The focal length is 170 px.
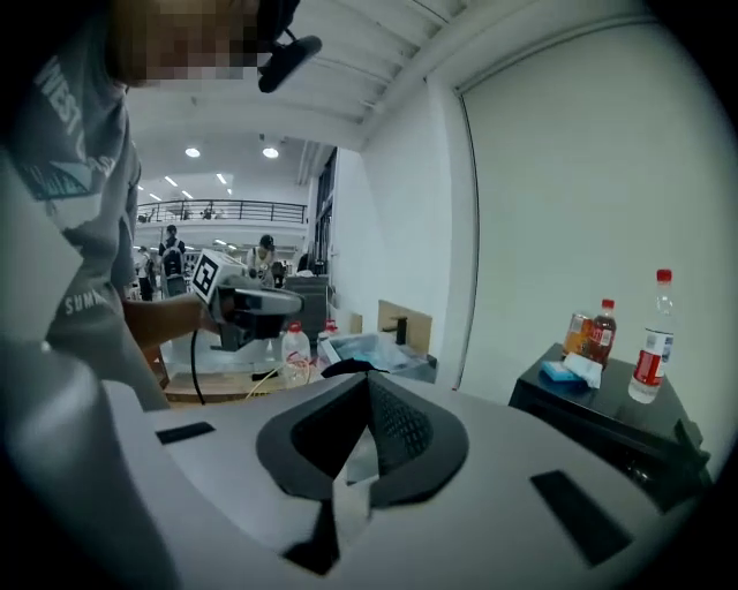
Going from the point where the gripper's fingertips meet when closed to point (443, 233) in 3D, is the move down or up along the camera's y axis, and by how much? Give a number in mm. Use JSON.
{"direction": "up", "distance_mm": 362}

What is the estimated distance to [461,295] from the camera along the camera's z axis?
2.819ft

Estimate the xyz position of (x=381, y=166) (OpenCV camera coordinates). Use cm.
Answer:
(8.9, -109.1, 128.8)

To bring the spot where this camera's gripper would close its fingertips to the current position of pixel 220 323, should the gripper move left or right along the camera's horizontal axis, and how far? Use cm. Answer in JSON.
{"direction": "left", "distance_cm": 23.6}

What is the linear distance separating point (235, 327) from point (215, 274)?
0.091 m

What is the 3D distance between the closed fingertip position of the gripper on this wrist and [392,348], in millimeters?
929

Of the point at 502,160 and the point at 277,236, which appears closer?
the point at 502,160

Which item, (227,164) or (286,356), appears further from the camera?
(227,164)

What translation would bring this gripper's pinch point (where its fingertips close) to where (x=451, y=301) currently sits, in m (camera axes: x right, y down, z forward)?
(0.411, -0.018, 0.718)

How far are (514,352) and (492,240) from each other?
1.846 feet

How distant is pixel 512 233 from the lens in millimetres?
664

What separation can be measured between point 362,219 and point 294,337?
1276mm

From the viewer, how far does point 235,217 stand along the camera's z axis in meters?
4.908

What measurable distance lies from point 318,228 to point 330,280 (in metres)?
3.213

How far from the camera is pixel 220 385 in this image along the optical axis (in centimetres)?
113.8

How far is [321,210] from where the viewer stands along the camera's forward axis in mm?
5077

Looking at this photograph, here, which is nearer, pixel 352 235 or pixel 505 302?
pixel 505 302

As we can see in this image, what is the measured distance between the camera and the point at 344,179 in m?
2.135

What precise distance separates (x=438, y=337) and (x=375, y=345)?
46.1 centimetres

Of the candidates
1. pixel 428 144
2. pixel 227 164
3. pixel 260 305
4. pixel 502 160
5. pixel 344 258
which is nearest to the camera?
pixel 260 305

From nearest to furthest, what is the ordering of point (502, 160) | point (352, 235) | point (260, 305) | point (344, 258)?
1. point (260, 305)
2. point (502, 160)
3. point (352, 235)
4. point (344, 258)

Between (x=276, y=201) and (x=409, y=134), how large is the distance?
6215mm

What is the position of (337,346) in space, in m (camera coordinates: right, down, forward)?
(-0.206, 0.322, 1.045)

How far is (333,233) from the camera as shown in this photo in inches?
101.81

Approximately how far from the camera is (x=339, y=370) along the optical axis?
0.669 m

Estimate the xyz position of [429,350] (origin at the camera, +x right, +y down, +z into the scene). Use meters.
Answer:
(0.331, 0.318, 0.927)

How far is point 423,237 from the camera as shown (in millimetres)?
943
